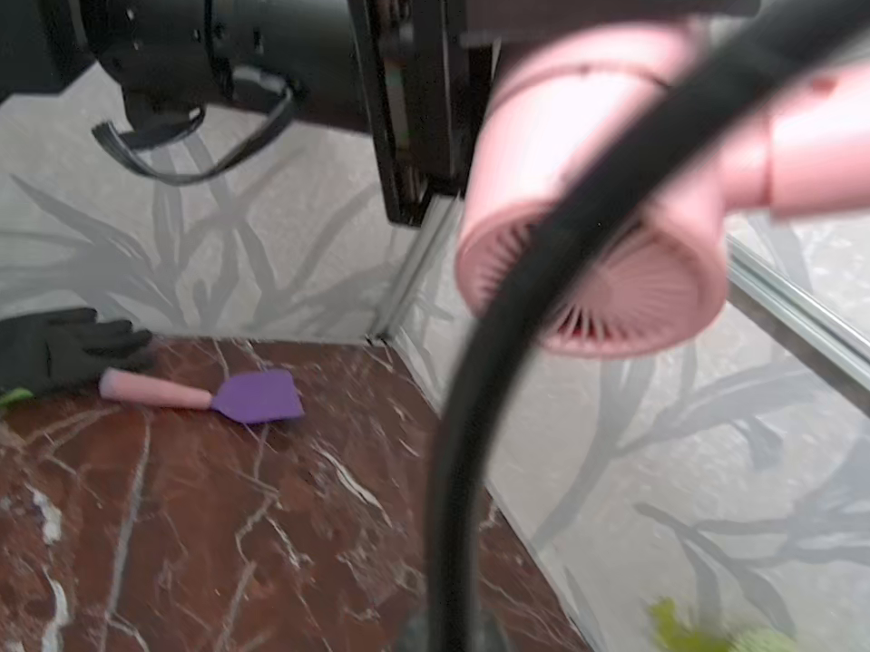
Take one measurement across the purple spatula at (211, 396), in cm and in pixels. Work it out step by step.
Physical size ≈ 19.1 cm
Opposite edges: (103, 397), (298, 396)
Apparent size = √((298 - 103)² + (397 - 396)²) = 195 px
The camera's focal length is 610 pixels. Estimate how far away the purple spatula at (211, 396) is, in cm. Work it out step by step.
Depth = focal length × physical size / apparent size = 610 × 19.1 / 195 = 59.7 cm
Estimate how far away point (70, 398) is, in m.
0.565
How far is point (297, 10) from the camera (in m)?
0.189
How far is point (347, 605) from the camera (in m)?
0.534
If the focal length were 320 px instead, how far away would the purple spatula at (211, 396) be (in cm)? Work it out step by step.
Depth = focal length × physical size / apparent size = 320 × 19.1 / 195 = 31.3 cm
